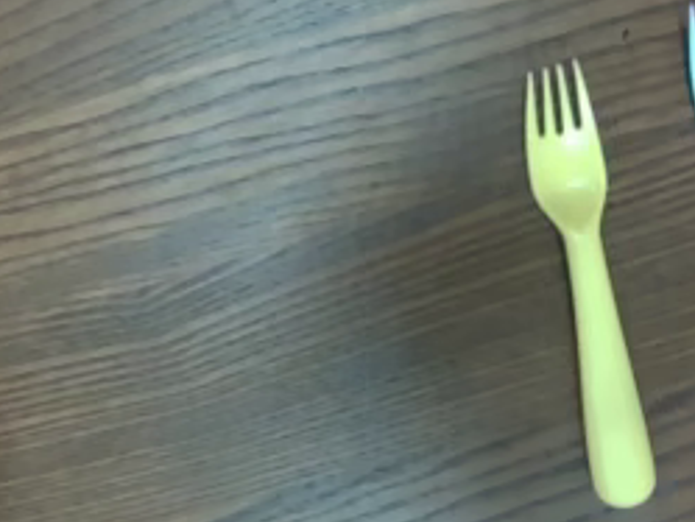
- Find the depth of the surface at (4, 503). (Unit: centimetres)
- Estimated at 35.4 cm.
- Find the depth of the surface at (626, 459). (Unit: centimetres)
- Estimated at 33.2 cm.
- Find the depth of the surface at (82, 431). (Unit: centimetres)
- Estimated at 34.7 cm.
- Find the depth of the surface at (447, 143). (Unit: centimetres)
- Estimated at 32.4 cm.
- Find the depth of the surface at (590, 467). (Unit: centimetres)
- Estimated at 34.2 cm.
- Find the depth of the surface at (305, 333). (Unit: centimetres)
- Estimated at 33.7 cm.
